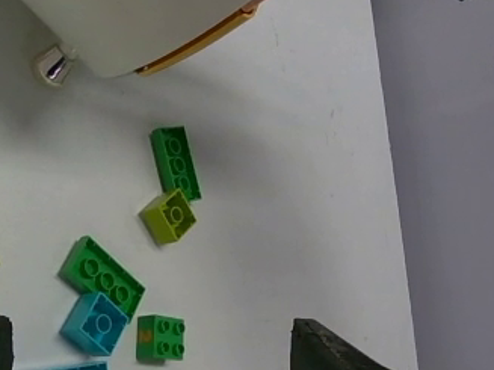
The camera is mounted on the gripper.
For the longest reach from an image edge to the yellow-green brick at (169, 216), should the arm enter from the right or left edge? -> Right
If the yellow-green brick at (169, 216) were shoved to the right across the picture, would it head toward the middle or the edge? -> The middle
